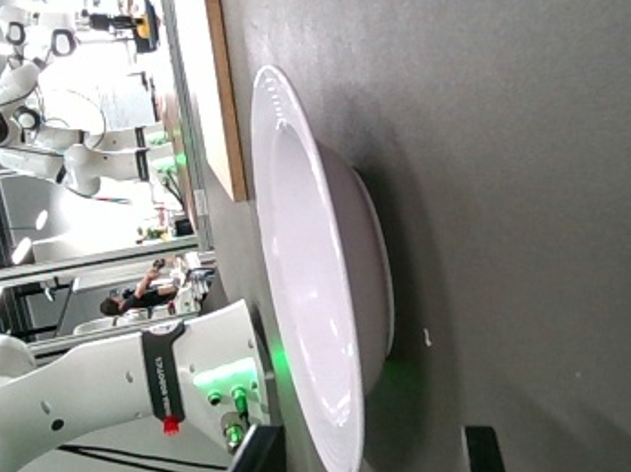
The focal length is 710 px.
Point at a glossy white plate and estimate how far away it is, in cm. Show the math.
Position in the image: (352, 305)
Edges: (291, 84), (362, 441)
Span in pixels = sqrt((362 - 291)^2 + (441 - 84)^2) = 364 px
Actual span ≈ 15.4 cm
Depth = focal length * actual span / span in pixels = 710 * 15.4 / 364 = 30.0 cm
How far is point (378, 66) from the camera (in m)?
0.299
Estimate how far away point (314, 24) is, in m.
0.387
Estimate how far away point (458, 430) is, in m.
0.280
